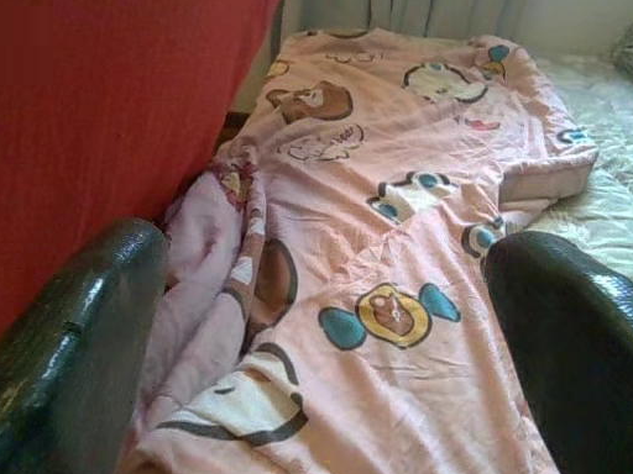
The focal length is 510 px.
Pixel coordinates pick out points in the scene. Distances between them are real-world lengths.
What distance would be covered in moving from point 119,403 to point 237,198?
60.7 cm

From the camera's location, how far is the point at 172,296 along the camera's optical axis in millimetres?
450

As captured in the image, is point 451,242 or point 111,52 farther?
point 451,242

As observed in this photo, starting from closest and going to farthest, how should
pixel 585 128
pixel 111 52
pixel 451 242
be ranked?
1. pixel 111 52
2. pixel 451 242
3. pixel 585 128

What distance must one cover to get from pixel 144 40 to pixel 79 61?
0.075m

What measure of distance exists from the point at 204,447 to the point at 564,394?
0.302m

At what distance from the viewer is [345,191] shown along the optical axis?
72.3cm

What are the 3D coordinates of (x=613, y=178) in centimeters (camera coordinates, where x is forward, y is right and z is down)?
(90.2, 53.0, -10.5)

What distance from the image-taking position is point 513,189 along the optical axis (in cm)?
74.1

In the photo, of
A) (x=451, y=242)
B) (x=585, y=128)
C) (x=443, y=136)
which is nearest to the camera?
(x=451, y=242)

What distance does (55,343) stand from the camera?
2.40 inches

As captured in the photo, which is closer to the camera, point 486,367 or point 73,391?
point 73,391

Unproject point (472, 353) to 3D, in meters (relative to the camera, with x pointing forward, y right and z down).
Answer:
(0.486, 0.149, 0.112)

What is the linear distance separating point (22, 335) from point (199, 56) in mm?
449

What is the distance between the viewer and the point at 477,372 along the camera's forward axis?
472mm

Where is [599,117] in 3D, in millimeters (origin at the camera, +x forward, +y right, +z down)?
(1112, 624, -265)

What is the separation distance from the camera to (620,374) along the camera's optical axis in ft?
0.217

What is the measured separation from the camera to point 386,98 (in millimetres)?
1016

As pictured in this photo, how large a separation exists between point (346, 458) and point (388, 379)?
0.090 m

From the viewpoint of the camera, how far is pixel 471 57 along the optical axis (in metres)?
1.215

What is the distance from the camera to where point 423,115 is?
96.3 cm

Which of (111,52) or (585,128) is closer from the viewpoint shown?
(111,52)

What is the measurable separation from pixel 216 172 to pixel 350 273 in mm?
303
